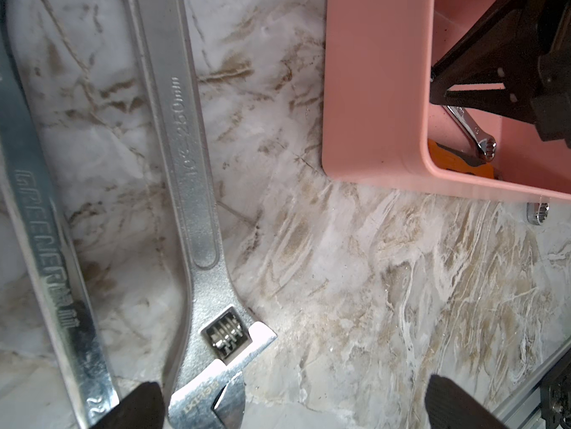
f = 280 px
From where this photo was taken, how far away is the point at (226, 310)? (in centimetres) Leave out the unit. 14.8
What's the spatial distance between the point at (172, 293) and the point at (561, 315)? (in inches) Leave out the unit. 19.5
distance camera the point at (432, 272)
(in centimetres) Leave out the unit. 24.1
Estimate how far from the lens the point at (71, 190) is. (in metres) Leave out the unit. 0.129
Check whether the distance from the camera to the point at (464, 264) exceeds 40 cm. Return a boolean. false
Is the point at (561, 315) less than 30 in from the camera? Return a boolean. true
